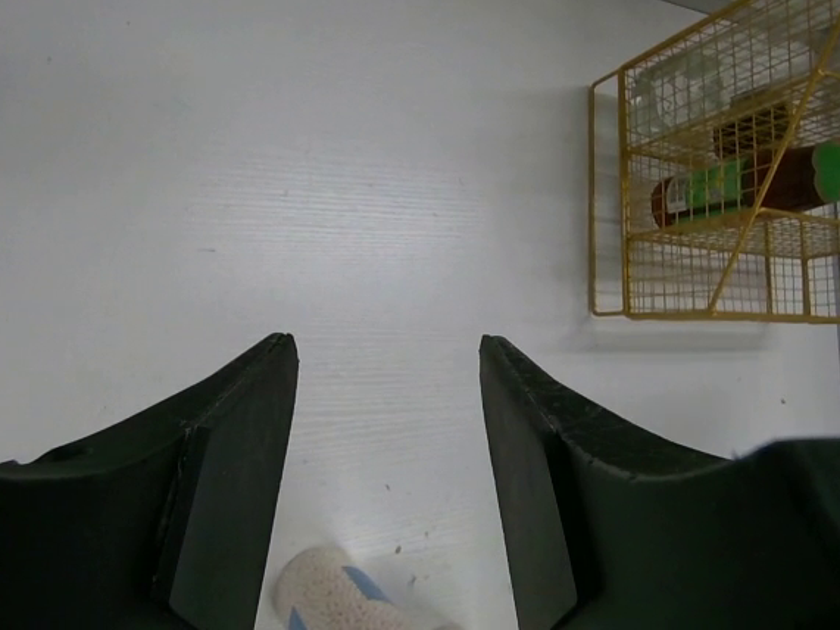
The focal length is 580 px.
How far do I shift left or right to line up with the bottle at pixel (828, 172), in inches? Approximately 11.3 inches to the right.
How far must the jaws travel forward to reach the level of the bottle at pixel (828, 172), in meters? 0.217 meters forward.
